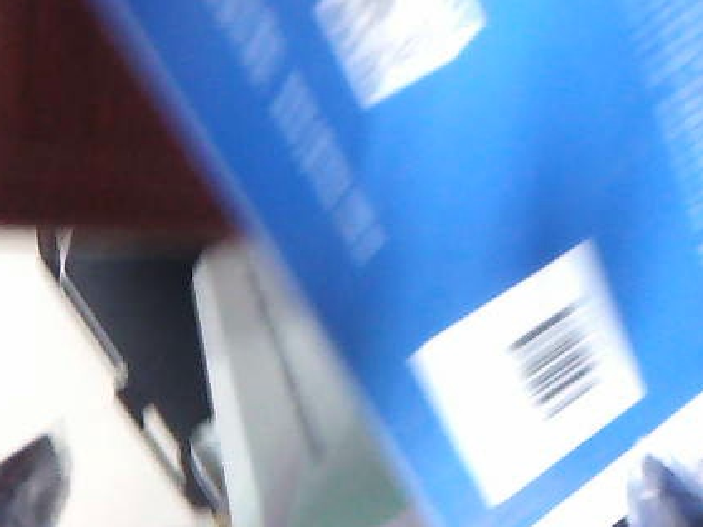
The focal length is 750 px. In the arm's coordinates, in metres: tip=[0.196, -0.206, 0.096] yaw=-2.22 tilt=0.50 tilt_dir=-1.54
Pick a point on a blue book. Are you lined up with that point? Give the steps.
Blue book: pixel (551, 63)
Spot straight below the gripper: (272, 338)
Offset right in the picture ~ 0.052 m
Offset up in the picture ~ 0.048 m
Picture right, in the arm's axes = (cos(yaw), sin(yaw)) = (cos(-2.22), sin(-2.22)) = (-0.605, -0.797)
Picture up, in the arm's axes = (-sin(yaw), cos(yaw)) = (0.797, -0.605)
Move = offset right * picture right + offset up * picture up = 0.052 * (-0.605, -0.797) + 0.048 * (0.797, -0.605) = (0.007, -0.070) m
New position = tip + move = (0.196, -0.206) + (0.007, -0.070) = (0.203, -0.276) m
Length of the move = sqrt(0.007**2 + (-0.070)**2) = 0.070 m
Lined up (within 0.02 m)? 0.070 >= 0.02, so no
